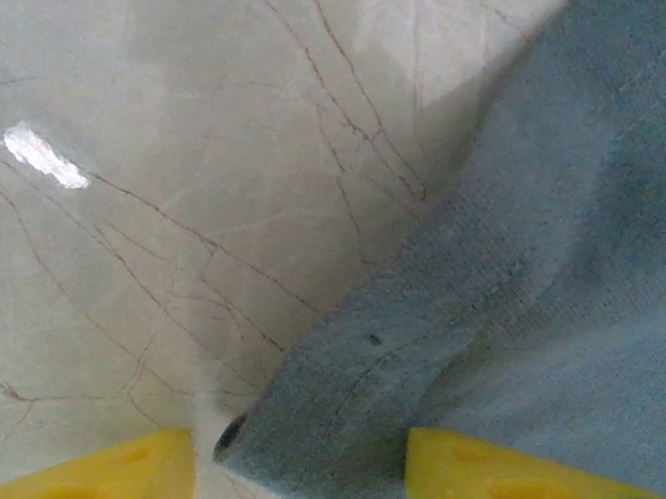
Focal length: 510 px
Please report the distance between the lens and point column 115, row 300. Report lengths in millimetres.
79 millimetres.
Tell me how far into the scene point column 57, row 490 sits, measured from the camera. Report lengths in millimetres.
67 millimetres.
How far does point column 428, row 279 lie from the point of view of this shot? Report lengths in millimetres.
78 millimetres.
I'd like the distance from the camera to point column 103, row 174. Report lengths in millimetres.
71 millimetres.
More than 50 millimetres between the camera and point column 436, row 22? Return a boolean.
True
